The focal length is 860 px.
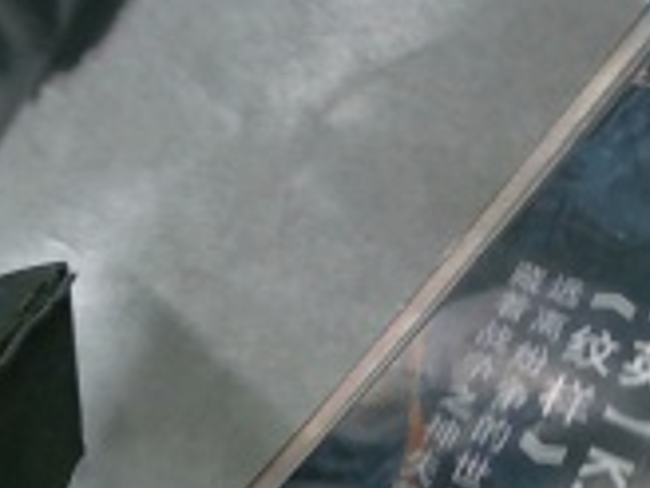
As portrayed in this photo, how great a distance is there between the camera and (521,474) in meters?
0.118

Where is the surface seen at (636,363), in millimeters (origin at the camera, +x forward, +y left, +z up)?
(123, -45, -17)

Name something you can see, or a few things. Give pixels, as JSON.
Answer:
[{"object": "grey cover", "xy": [227, 81]}]

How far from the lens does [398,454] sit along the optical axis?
12.4cm

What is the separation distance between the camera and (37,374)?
0.269 ft

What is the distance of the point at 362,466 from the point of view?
0.124 m

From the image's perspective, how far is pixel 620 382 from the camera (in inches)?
4.82

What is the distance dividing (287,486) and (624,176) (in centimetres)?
7.4

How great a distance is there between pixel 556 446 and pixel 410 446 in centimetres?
2.0

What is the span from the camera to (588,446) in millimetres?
118

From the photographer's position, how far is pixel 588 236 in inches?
5.43

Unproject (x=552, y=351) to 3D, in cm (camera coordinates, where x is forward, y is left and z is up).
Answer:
(12.8, -3.4, -1.6)

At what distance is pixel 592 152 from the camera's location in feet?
0.483
